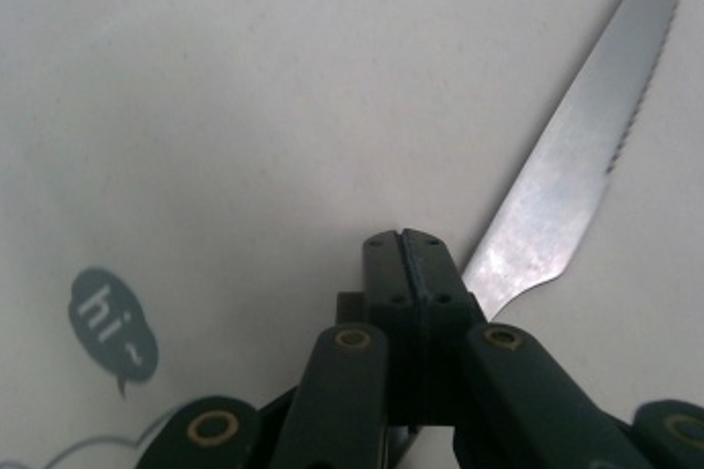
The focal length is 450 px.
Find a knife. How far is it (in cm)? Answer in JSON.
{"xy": [525, 249], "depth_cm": 11.1}
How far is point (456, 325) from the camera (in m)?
0.076
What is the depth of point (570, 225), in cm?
11.1
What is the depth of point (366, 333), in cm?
7.3
